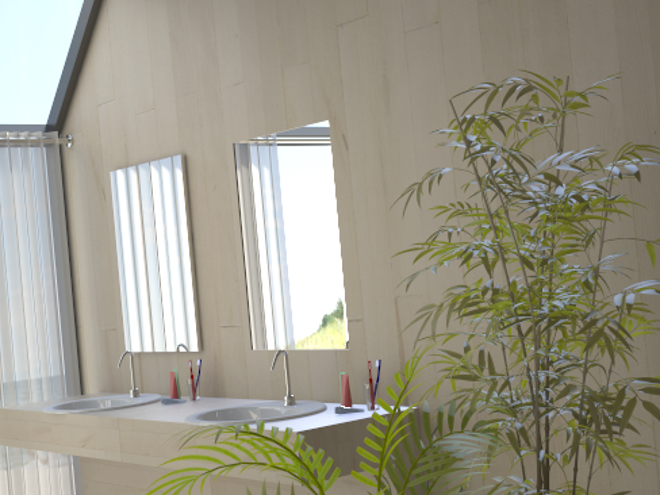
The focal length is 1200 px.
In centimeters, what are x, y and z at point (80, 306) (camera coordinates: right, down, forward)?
(-127, 30, 622)

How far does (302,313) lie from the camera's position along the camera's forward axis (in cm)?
472

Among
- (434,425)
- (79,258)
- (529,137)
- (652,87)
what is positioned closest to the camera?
(529,137)

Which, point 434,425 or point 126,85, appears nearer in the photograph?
point 434,425

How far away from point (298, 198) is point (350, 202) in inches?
13.1

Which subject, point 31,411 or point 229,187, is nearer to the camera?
point 229,187

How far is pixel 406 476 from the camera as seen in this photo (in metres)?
2.78

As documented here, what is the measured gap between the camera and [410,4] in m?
4.11

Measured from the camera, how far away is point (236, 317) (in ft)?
16.7

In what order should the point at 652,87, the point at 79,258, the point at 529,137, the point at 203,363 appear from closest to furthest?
the point at 529,137 → the point at 652,87 → the point at 203,363 → the point at 79,258

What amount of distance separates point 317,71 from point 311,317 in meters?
0.95

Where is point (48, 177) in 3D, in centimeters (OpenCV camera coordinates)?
(-142, -35, 614)

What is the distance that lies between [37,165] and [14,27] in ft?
34.4

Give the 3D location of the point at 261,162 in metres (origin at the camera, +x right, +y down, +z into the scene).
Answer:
(-0.27, -0.34, 4.88)

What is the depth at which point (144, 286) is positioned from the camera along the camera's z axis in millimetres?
5639

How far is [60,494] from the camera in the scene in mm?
6006

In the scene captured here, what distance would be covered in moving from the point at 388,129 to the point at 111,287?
2213 mm

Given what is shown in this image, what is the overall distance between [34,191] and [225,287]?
1423mm

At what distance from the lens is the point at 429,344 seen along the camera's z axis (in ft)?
13.6

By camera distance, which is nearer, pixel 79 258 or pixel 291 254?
pixel 291 254

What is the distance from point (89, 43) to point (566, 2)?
306 centimetres

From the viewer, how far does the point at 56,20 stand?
634 inches

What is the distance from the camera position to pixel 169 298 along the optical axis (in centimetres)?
546
